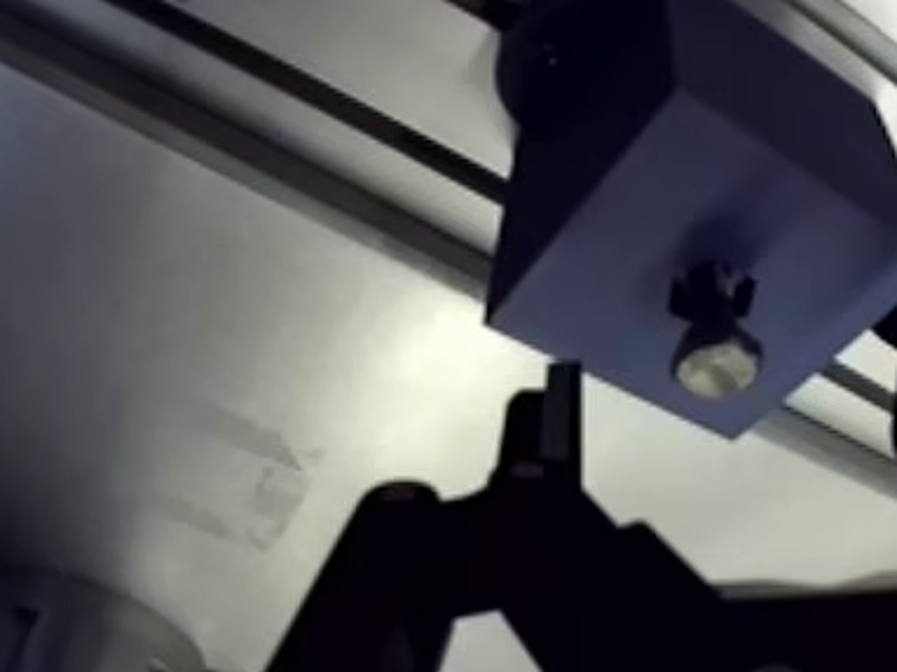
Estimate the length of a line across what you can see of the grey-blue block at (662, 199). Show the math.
Real span ≈ 11.0 cm
Edge pixels: (499, 90), (862, 332)
Span in the image = √((862 - 499)² + (332 - 90)²) = 436 px
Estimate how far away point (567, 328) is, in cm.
20.4
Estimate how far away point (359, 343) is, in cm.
29.4
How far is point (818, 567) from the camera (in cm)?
38.2
